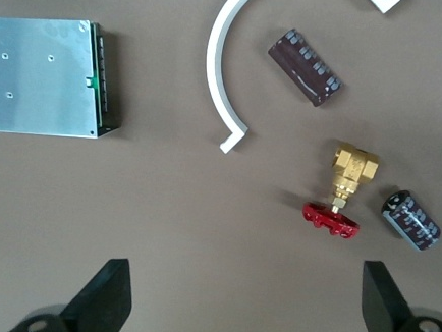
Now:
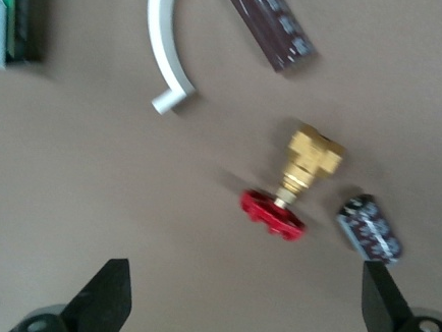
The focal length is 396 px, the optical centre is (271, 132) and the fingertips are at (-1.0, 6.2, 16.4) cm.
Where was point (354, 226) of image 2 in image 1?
[398, 218]
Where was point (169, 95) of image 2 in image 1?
[231, 137]
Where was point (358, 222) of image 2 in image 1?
[401, 214]
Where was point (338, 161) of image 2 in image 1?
[376, 168]
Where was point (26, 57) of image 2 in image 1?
[108, 125]
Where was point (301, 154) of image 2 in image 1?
[346, 167]
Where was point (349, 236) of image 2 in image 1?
[395, 227]
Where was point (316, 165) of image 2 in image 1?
[359, 174]
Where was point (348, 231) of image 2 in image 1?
[394, 223]
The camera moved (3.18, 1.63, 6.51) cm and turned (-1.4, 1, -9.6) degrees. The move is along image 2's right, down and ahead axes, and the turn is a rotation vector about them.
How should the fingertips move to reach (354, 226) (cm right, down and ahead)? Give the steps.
Match in image 1: (398, 218)
Lens distortion: small
Without the rotation = (398, 218) rotated by (1.4, -1, 9.6) degrees = (375, 227)
Parallax in x = 375 − 354 = 21 px
Pixels from centre = 375 − 271 = 104 px
Depth = (focal length × move right − pixels from centre × move ahead) ÷ parallax = (396 × 3.18 − 104 × 6.51) ÷ 21 = (1259.28 − 677.04) ÷ 21 = 582.24 ÷ 21 = 27.7 cm
Right of the camera = (x − centre x) × depth ÷ focal length = (354 − 271) × 27.7 ÷ 396 = 5.8 cm
Down from the camera = (y − centre y) × depth ÷ focal length = (226 − 132) × 27.7 ÷ 396 = 6.6 cm
Offset = (right, down, depth) − fingertips = (5.8, 6.6, 27.7) − (-1.0, 6.2, 16.4) = (6.8, 0.4, 11.3) cm
Is that point where the fingertips would close? no
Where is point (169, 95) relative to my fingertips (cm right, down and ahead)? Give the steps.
Match in image 1: (231, 137)
Lens distortion: small
Without the rotation = (231, 137) rotated by (1.4, -1, 9.6) degrees = (225, 120)
Parallax in x = 225 − 169 = 56 px
Pixels from centre = 225 − 271 = -46 px
Depth = (focal length × move right − pixels from centre × move ahead) ÷ parallax = (396 × 3.18 − (-46) × 6.51) ÷ 56 = (1259.28 − (-299.46)) ÷ 56 = 1558.74 ÷ 56 = 27.8 cm
Right of the camera = (x − centre x) × depth ÷ focal length = (169 − 271) × 27.8 ÷ 396 = -7.2 cm
Down from the camera = (y − centre y) × depth ÷ focal length = (95 − 132) × 27.8 ÷ 396 = -2.6 cm
Offset = (right, down, depth) − fingertips = (-7.2, -2.6, 27.8) − (-1.0, 6.2, 16.4) = (-6.2, -8.8, 11.4) cm
Is that point where the fingertips would close? no
